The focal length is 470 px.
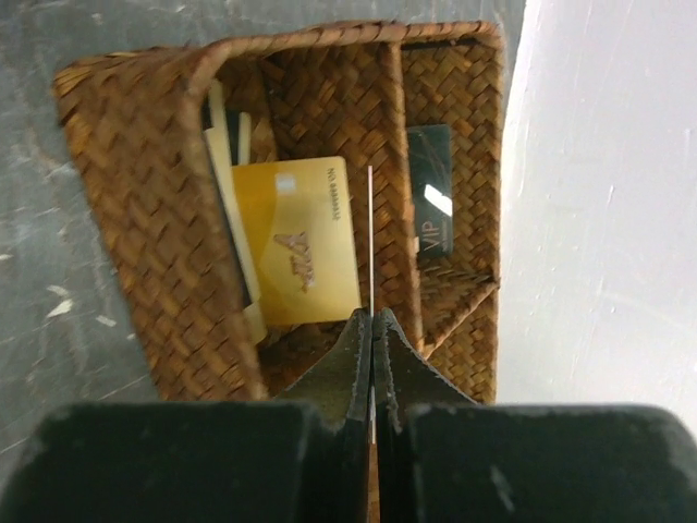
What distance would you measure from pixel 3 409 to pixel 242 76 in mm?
159

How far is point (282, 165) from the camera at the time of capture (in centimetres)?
21.2

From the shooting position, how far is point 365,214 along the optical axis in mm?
217

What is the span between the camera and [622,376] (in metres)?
0.407

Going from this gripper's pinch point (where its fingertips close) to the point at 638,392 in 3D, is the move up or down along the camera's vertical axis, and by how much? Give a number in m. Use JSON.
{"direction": "down", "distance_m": 0.099}

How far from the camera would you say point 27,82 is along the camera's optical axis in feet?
0.521

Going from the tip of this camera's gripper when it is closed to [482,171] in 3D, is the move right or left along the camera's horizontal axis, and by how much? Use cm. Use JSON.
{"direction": "right", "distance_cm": 7.1}

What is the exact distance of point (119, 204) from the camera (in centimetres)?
16.2

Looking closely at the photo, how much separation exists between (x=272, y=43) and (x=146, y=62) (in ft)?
0.123

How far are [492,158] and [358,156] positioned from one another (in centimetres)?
9.8

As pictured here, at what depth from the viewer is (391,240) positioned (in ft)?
0.700

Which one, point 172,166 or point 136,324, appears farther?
point 136,324

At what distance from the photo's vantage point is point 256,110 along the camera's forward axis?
225 mm

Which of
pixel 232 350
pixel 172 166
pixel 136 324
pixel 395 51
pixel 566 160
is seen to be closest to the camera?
pixel 172 166

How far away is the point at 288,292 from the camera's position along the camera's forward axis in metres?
0.240

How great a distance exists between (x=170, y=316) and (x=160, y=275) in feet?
0.057

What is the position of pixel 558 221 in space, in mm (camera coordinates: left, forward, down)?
(-203, 443, -39)

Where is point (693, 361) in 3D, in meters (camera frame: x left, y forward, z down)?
(-0.289, 0.373, 0.083)

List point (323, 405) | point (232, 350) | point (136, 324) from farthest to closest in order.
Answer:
1. point (136, 324)
2. point (232, 350)
3. point (323, 405)

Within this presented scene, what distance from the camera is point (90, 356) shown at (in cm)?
19.0

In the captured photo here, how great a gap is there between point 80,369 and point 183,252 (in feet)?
0.265

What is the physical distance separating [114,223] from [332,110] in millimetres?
98

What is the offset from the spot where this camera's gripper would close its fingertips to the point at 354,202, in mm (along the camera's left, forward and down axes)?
(5, 69, -45)

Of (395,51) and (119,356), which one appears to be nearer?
(395,51)

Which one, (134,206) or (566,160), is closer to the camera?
(134,206)

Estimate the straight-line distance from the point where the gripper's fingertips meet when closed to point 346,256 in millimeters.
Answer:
84

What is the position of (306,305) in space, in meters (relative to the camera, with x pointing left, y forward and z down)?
(0.021, 0.243, 0.023)
